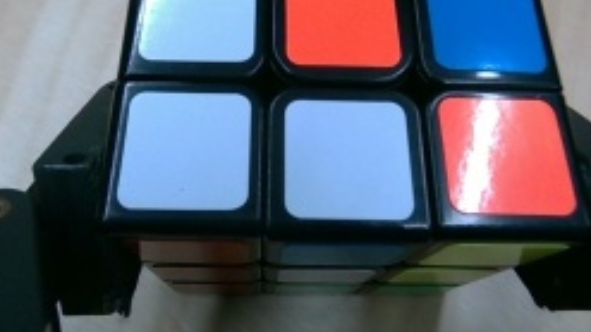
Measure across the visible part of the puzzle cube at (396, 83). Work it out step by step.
True size ≈ 5.9 cm
Endpoints: (119, 80), (560, 85)
Apparent size = √((560 − 119)² + (85 − 80)²) = 441 px
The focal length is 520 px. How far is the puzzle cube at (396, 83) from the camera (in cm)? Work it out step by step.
Depth = focal length × true size ÷ apparent size = 520 × 5.9 ÷ 441 = 7.0 cm
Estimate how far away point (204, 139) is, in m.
0.07
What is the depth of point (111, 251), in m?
0.07
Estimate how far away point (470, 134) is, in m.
0.07
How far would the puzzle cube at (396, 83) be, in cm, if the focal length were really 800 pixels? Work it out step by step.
Depth = focal length × true size ÷ apparent size = 800 × 5.9 ÷ 441 = 10.7 cm
